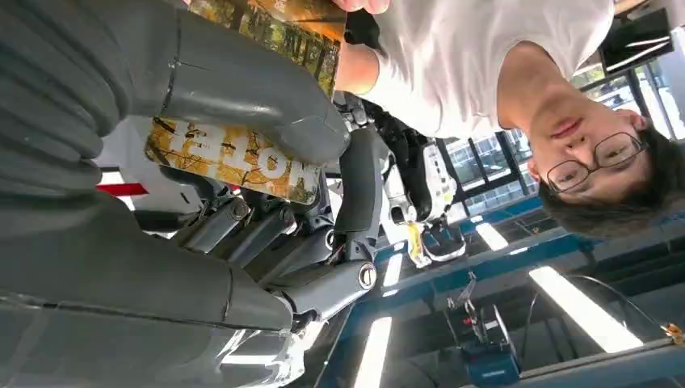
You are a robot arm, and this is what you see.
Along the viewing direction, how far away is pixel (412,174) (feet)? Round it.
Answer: approximately 6 ft
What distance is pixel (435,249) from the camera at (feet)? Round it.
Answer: approximately 7 ft
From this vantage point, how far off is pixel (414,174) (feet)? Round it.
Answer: approximately 6 ft
